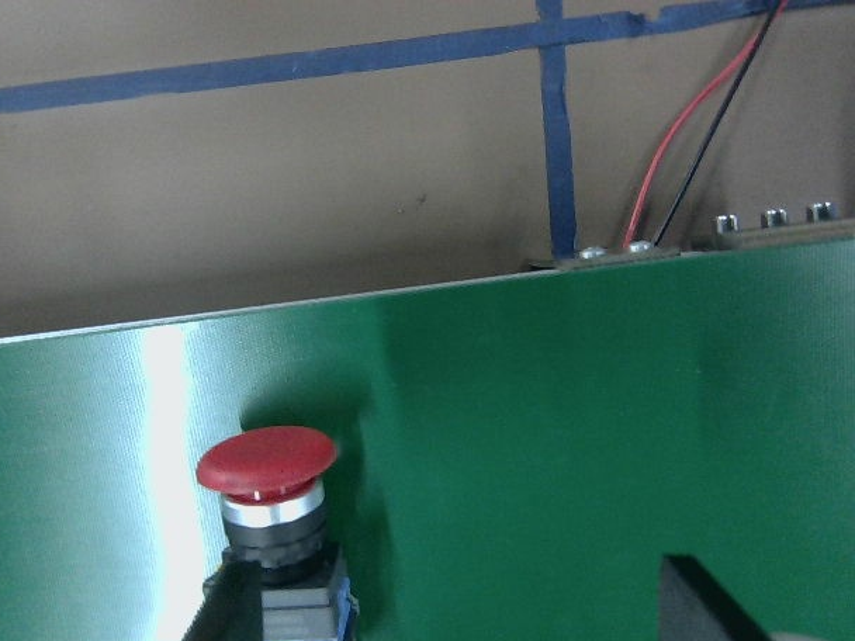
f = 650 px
**Question:** How far is it, along the gripper's heading, from the fingertips to the red button at (266, 478) (millimeters)? Roughly is fine.
**Answer:** roughly 22 mm

**Question:** Tell me the horizontal and vertical moves to align the end effector with the red button at (266, 478). I need it in millimeters. Roughly is fine.
**Answer:** left by 51 mm, up by 16 mm

